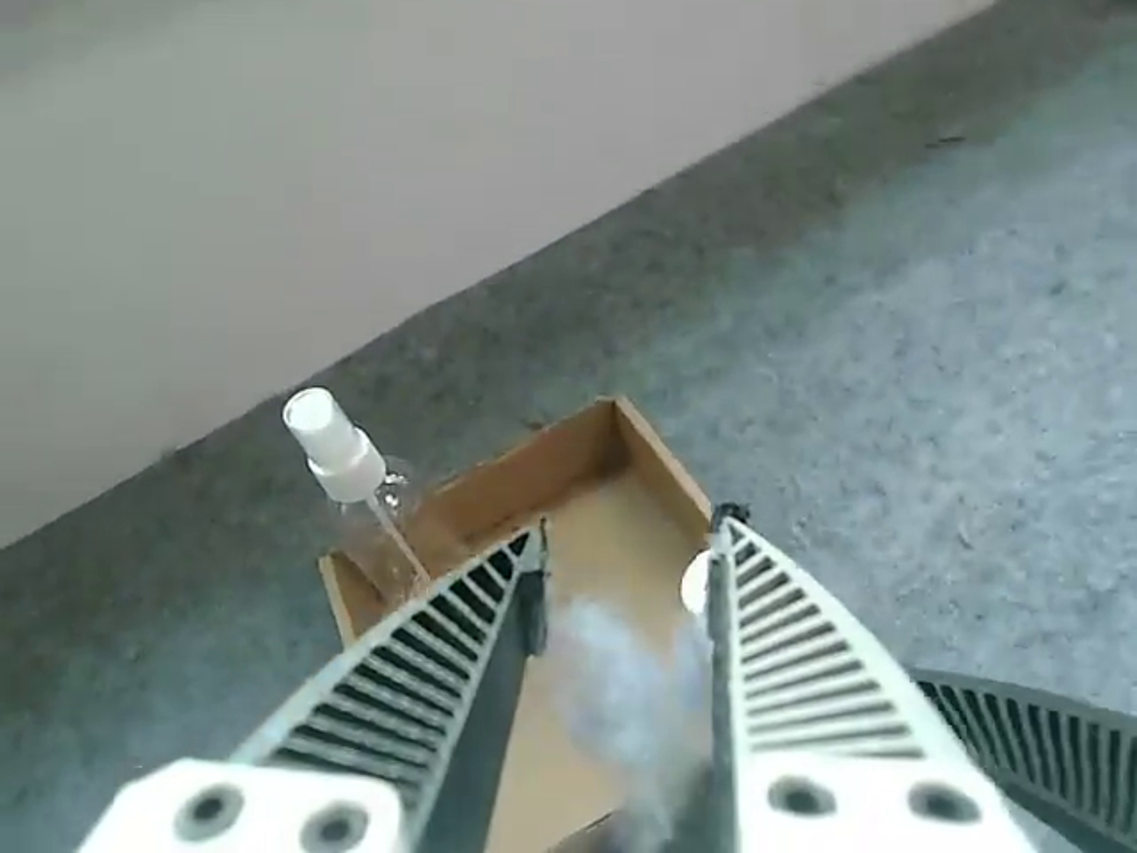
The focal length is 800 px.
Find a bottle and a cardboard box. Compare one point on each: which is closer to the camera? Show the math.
Bottle: pixel (397, 546), depth ~ 30.9 cm
Cardboard box: pixel (629, 514), depth ~ 37.4 cm
Compare the depths: 30.9 < 37.4
Closer: bottle
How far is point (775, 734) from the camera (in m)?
0.085
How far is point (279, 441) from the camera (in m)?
0.456
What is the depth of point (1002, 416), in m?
0.365
